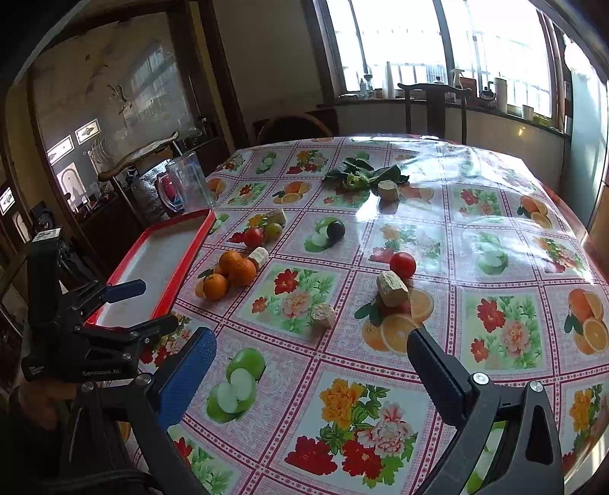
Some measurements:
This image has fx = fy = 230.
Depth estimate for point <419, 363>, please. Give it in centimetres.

The depth is 9 centimetres.

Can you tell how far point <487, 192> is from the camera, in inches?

It's roughly 13 inches from the lens.

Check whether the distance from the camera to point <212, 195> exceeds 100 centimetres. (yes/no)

no

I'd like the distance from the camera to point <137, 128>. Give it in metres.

Depth: 1.06 metres.

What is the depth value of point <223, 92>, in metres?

About 1.45 metres.

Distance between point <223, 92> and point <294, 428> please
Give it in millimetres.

Estimated: 2106 millimetres.

